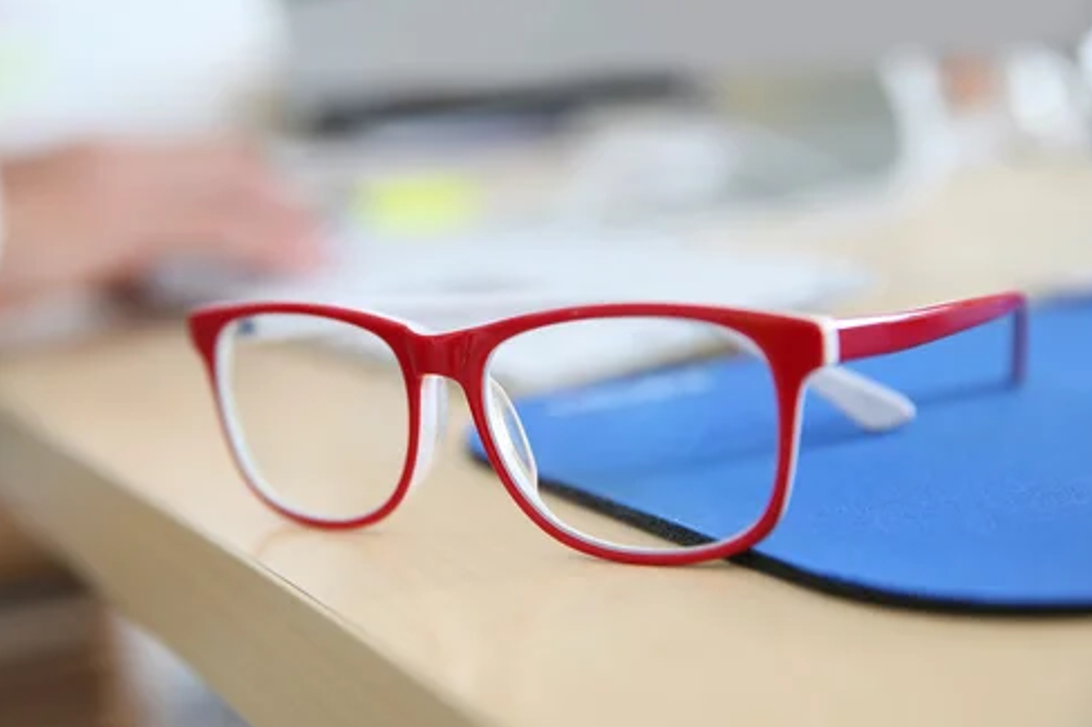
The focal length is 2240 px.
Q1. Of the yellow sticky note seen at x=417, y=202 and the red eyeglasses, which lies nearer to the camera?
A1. The red eyeglasses, by the look of it.

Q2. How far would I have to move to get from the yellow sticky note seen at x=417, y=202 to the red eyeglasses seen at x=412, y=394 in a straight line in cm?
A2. 66.5 centimetres

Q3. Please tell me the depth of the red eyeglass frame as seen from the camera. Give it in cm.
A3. 46.5 centimetres from the camera.

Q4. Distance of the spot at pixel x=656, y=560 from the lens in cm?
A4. About 44.3 centimetres.

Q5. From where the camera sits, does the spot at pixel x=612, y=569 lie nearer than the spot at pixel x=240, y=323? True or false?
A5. true

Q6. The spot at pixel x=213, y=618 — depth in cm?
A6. It's 48.8 centimetres away.

